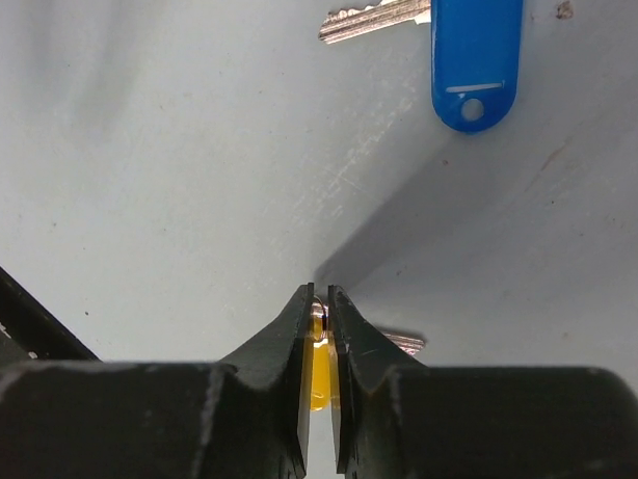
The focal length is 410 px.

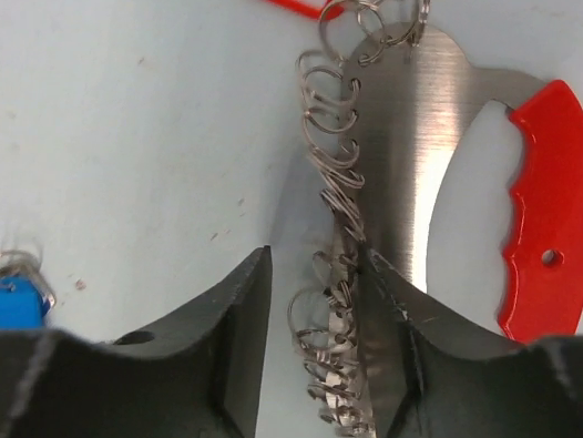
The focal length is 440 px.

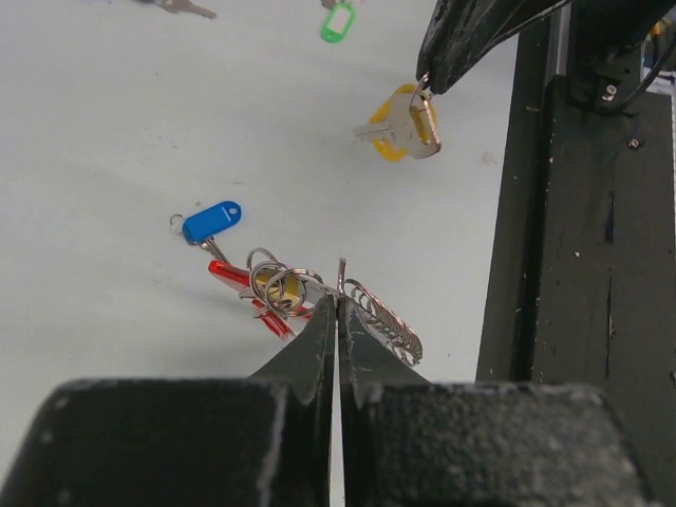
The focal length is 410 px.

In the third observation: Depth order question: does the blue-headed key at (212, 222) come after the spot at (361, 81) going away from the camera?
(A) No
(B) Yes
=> (A) No
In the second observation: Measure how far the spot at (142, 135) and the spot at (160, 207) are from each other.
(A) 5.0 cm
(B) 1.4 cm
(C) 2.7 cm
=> (C) 2.7 cm
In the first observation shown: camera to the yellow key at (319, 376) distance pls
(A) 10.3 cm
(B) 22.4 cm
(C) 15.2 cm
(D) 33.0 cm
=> (C) 15.2 cm
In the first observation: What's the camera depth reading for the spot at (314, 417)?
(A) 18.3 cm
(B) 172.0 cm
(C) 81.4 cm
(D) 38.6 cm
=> (A) 18.3 cm
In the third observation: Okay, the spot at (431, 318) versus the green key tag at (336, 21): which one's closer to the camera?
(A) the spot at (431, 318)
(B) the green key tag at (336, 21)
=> (A) the spot at (431, 318)
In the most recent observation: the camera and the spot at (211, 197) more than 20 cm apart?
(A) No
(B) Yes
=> (B) Yes
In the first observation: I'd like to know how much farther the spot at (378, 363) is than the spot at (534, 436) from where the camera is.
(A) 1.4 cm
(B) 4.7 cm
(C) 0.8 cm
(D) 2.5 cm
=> (B) 4.7 cm
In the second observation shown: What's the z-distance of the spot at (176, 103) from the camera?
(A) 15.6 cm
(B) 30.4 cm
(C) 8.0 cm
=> (A) 15.6 cm
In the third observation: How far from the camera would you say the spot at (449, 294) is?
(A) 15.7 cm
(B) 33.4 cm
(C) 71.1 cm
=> (B) 33.4 cm
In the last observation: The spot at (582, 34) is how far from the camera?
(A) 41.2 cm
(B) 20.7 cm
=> (A) 41.2 cm
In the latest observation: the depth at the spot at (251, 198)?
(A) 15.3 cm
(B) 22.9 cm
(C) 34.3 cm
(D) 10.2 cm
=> (C) 34.3 cm
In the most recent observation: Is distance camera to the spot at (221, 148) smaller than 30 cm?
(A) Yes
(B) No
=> (B) No
